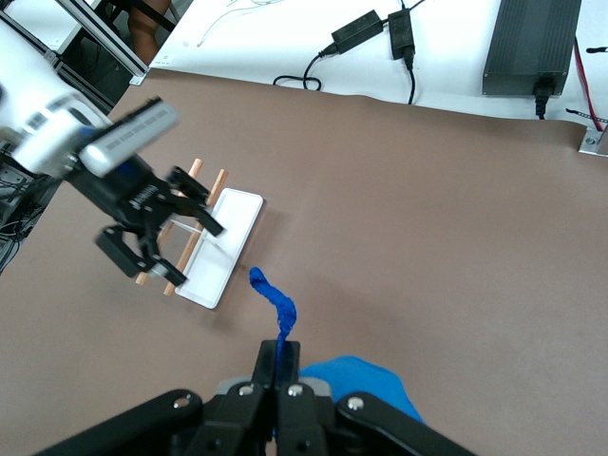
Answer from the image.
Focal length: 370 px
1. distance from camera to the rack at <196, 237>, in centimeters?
70.4 centimeters
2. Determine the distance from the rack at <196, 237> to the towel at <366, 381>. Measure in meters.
0.581 meters
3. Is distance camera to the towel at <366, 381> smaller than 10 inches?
yes
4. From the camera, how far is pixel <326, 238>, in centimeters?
66.8 centimeters
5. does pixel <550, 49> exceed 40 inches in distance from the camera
no
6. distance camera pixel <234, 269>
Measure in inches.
28.3 inches
